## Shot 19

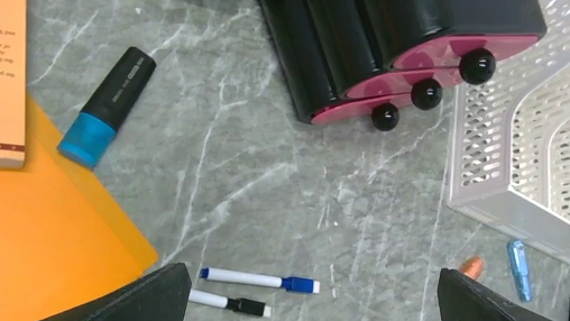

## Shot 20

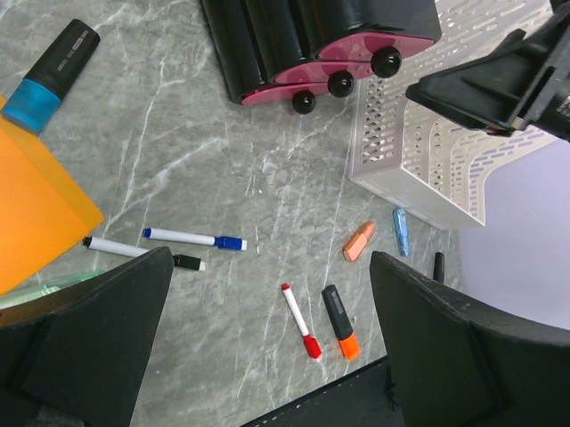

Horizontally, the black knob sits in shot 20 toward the right.
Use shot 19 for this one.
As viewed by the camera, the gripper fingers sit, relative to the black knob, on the left.
